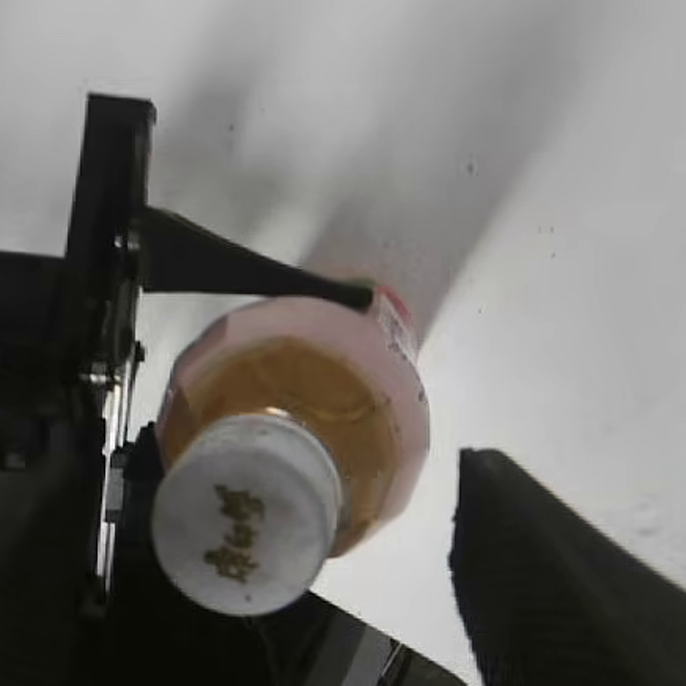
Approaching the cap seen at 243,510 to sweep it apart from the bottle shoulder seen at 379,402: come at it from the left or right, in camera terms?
right
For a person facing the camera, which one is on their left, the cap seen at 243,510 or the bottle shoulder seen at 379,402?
the bottle shoulder
